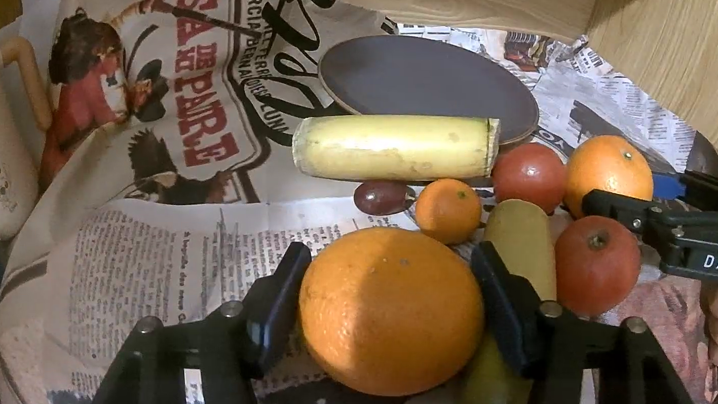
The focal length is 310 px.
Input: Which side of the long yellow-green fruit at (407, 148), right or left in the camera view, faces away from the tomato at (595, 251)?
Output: Left.
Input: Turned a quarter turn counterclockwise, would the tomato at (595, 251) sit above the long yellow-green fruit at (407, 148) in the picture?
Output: Yes.
